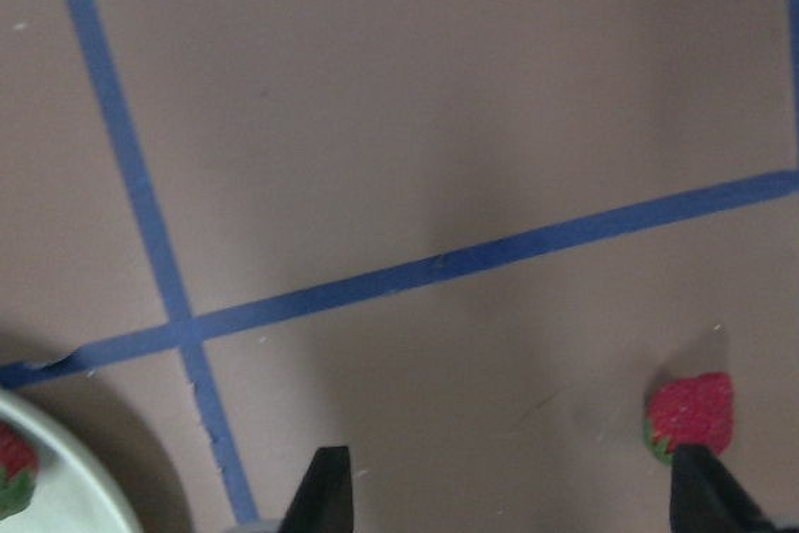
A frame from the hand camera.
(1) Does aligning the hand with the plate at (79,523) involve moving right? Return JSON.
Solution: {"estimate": false}
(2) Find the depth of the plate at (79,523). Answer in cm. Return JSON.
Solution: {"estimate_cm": 26.2}
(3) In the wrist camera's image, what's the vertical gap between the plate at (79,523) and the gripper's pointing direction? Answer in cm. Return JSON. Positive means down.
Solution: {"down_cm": 6.6}
